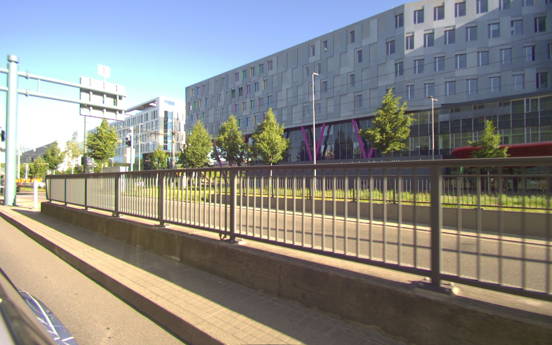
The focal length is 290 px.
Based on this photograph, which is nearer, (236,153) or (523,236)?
(523,236)

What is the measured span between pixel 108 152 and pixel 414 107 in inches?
1621

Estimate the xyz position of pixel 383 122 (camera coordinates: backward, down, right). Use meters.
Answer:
(-34.56, -5.77, 13.44)

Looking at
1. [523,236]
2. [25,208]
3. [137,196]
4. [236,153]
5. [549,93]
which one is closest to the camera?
[137,196]

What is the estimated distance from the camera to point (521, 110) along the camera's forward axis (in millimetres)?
39698

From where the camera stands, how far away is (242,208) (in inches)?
558

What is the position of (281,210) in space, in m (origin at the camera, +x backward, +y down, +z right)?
(-13.01, 1.70, 0.45)

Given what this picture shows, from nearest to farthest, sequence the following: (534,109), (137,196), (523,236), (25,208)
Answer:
(137,196)
(523,236)
(25,208)
(534,109)

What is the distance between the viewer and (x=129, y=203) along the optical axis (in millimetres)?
5907

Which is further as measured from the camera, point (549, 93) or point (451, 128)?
point (451, 128)

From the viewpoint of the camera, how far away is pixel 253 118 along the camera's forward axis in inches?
2584

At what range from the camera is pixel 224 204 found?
1564 centimetres

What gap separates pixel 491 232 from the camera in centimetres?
805

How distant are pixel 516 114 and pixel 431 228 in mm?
38451

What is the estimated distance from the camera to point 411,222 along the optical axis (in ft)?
31.7

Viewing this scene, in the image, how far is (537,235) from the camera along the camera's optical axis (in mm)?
7542

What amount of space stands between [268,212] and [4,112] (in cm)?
1465

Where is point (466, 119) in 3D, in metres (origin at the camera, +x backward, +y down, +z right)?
(-39.41, -6.99, 26.72)

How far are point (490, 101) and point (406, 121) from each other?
14280 mm

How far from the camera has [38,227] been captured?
7832 mm

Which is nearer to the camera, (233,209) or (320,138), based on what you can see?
(233,209)

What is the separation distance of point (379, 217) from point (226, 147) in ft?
138

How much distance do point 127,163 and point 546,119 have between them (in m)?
46.0
